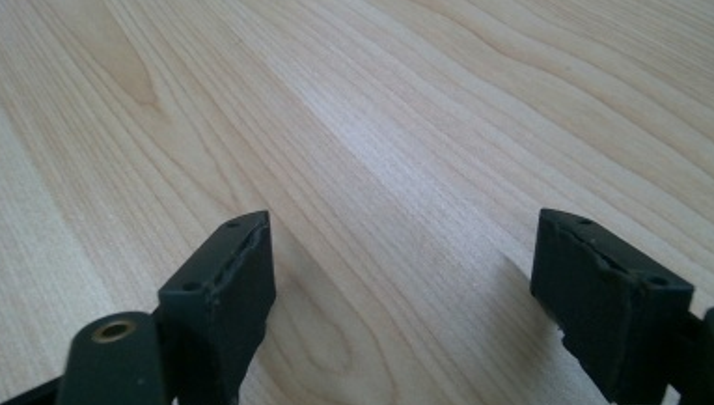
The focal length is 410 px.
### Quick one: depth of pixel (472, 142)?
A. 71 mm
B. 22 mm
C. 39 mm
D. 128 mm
D

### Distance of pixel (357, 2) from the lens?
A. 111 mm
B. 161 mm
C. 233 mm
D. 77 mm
B

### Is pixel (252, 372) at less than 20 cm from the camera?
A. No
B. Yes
B

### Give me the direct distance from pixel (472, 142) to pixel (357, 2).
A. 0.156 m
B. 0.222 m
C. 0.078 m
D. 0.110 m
C

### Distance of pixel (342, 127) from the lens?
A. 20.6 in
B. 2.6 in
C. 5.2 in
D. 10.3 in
C

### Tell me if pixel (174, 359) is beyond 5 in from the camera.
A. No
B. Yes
A

